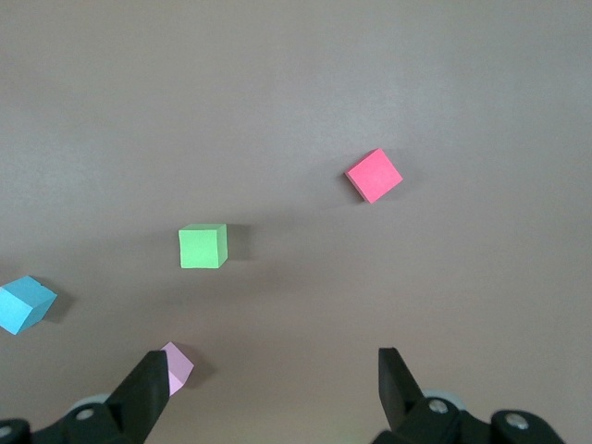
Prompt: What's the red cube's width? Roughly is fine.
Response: around 6 cm

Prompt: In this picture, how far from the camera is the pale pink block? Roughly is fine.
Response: around 59 cm

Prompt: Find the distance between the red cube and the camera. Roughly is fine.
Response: around 52 cm

